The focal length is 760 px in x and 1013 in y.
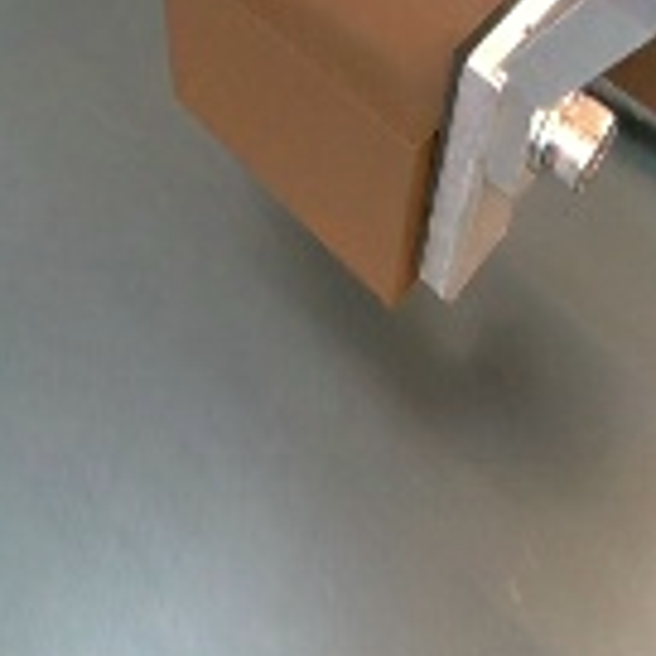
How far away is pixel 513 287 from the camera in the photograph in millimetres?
220

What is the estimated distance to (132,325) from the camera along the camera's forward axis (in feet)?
0.70

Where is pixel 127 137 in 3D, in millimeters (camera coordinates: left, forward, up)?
(65, 239, 46)

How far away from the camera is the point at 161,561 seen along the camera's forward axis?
18.8cm

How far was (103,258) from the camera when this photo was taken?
22.1 centimetres

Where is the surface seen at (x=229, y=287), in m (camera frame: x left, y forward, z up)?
(0.029, 0.219, 0.009)

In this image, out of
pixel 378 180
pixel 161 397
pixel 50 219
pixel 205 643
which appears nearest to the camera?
pixel 378 180

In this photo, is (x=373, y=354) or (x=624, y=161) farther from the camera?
(x=624, y=161)

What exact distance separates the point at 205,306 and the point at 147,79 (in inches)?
2.82

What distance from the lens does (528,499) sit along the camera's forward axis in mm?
197

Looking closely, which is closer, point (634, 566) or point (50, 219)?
point (634, 566)

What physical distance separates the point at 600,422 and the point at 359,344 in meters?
0.07

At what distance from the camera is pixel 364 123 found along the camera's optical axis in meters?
0.13

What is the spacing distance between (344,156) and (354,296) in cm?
8.6

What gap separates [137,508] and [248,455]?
0.099 ft

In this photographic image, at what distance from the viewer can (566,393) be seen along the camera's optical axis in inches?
8.20

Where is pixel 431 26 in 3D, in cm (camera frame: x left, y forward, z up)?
(-1.9, 13.6, 4.1)

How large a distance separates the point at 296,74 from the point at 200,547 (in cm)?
9.7

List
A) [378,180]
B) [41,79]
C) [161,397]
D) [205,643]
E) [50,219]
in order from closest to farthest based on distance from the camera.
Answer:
[378,180]
[205,643]
[161,397]
[50,219]
[41,79]

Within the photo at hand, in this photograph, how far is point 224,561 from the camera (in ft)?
0.62

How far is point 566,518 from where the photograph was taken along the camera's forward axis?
19.5cm

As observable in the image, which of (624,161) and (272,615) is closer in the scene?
(272,615)

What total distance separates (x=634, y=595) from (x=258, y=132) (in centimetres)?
12.3
